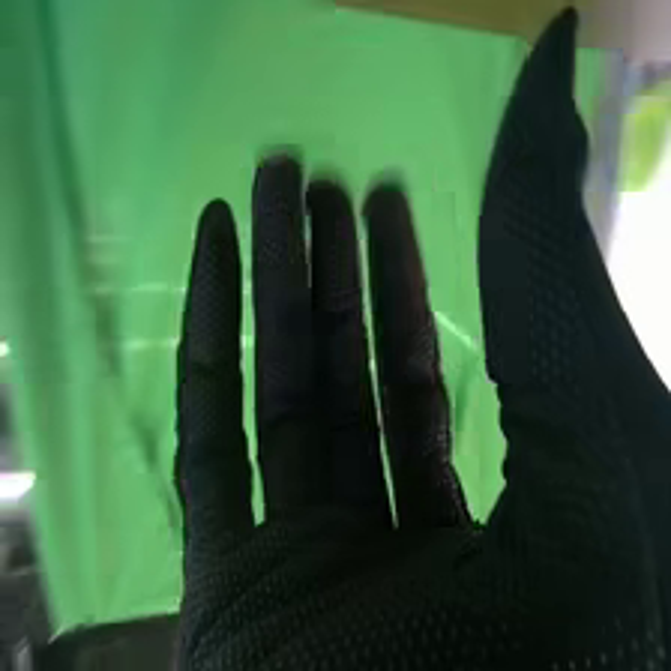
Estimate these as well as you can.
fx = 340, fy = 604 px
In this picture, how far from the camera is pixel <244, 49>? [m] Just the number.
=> 1.004
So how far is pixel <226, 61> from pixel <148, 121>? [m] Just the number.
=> 0.250
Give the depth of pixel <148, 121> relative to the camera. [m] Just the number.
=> 0.994
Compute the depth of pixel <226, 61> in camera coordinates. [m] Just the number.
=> 1.006
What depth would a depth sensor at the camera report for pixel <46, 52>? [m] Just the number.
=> 0.898
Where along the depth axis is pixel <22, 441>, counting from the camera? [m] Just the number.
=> 1.044
